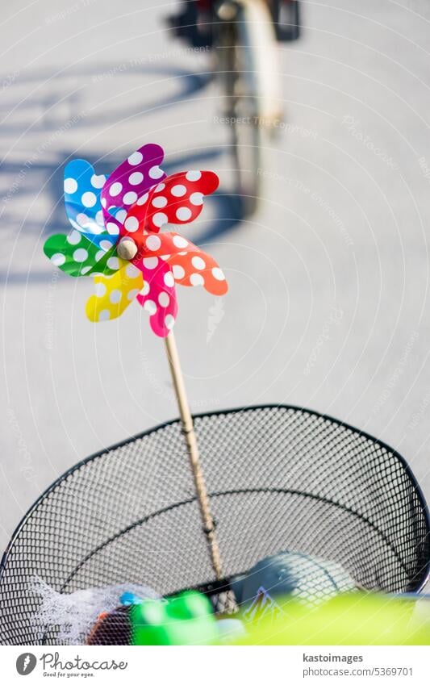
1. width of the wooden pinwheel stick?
0.7 cm
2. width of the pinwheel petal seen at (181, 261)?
3.7 cm
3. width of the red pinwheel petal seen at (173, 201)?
4.2 cm
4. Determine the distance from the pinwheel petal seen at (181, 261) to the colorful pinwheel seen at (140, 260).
3.9 cm
